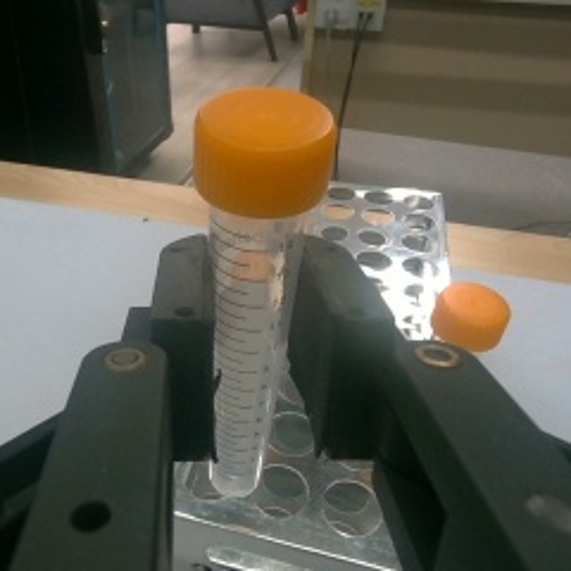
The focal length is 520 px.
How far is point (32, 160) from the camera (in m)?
1.536
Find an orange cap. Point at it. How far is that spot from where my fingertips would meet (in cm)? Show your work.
Where the fingertips would meet: pixel (254, 315), depth ≈ 11.2 cm
Orange cap: pixel (265, 132), depth ≈ 6.3 cm
Ahead = object depth - fingertip depth = 6.3 - 11.2 = -4.9 cm
Right of the fingertips ≈ -0.3 cm
Down from the fingertips ≈ -2.5 cm
Total distance = √(ahead² + right² + down²) = √((-4.9)² + (-0.3)² + (-2.5)²) = 5.5 cm
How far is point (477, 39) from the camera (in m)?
1.212
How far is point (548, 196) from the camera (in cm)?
182.4
